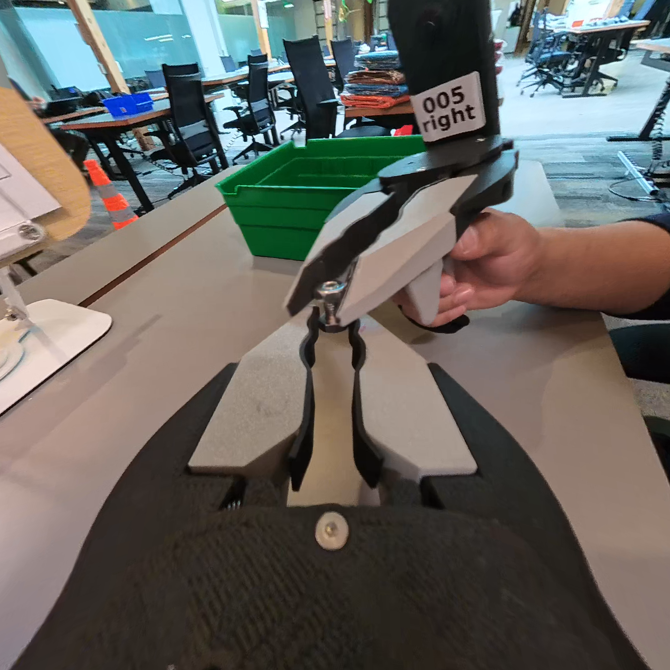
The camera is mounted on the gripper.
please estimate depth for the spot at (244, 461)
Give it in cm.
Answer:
6.5 centimeters.
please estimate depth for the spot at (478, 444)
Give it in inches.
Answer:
Close to 2.7 inches.
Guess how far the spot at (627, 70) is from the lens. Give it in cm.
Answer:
465.1 centimeters or so.
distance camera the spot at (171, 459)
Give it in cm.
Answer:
The spot at (171, 459) sits about 6.5 centimeters away.
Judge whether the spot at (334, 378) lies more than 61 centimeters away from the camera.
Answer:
No
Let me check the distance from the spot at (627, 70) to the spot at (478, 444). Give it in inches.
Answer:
Looks like 313.6 inches.
